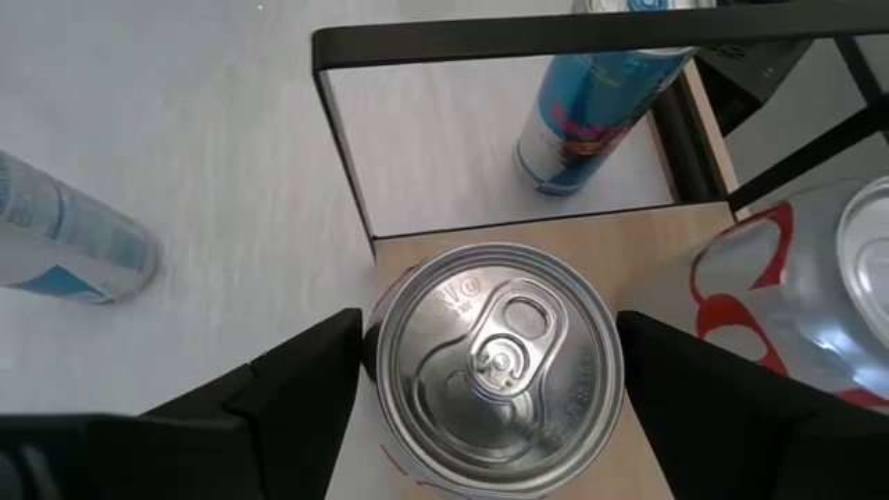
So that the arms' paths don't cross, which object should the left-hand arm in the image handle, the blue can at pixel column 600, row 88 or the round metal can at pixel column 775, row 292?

The blue can.

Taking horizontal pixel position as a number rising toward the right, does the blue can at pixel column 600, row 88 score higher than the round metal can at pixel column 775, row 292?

No.

